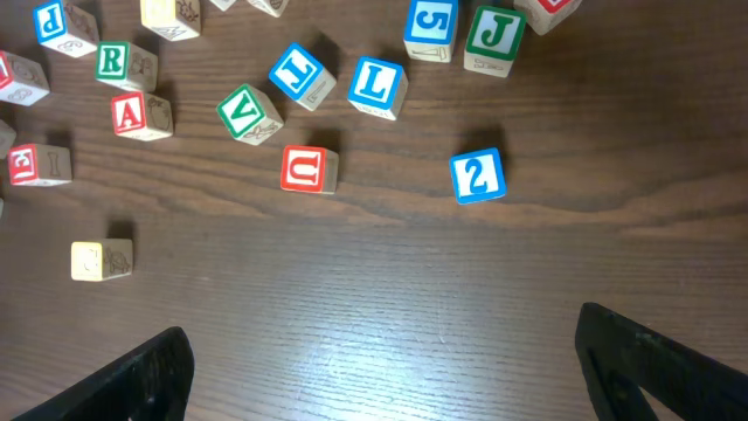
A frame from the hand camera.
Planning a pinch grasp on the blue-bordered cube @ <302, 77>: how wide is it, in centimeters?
about 3.9 centimeters
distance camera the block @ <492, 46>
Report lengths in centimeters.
about 22.7 centimeters
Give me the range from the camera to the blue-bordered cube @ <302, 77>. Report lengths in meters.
about 0.255 meters
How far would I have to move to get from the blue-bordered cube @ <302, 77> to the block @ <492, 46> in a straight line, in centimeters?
about 12.3 centimeters
